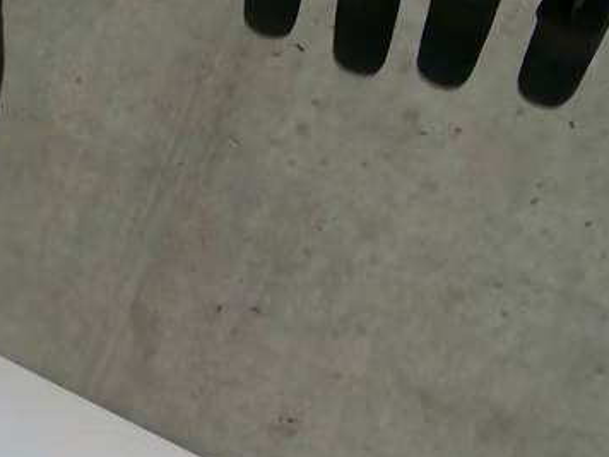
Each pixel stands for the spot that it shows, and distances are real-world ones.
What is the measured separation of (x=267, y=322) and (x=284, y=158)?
16.6cm

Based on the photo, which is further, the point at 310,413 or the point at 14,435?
the point at 310,413

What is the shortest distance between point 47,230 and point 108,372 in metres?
0.170

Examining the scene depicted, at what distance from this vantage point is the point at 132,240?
2.317ft

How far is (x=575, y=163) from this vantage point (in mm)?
642

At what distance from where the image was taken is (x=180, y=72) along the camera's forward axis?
0.701 meters

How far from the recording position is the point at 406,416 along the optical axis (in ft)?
2.165

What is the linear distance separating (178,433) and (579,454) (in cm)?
39.5

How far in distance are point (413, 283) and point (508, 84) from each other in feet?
0.670

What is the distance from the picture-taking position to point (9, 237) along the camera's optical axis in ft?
2.389

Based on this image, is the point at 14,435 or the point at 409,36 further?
the point at 409,36

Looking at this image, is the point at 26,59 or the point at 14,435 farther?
the point at 26,59

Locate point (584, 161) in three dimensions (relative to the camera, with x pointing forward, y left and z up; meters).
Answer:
(0.641, -0.254, 0.060)

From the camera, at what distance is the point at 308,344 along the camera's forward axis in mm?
675

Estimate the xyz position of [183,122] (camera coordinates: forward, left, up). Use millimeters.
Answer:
(699, 125, 109)

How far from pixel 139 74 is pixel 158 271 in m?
0.207

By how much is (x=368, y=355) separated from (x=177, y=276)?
213mm

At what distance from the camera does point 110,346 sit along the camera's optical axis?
27.90 inches

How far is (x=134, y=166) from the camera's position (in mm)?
707

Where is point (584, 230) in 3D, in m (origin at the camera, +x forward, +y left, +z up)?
(0.639, -0.255, -0.003)

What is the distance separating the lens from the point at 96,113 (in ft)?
2.342
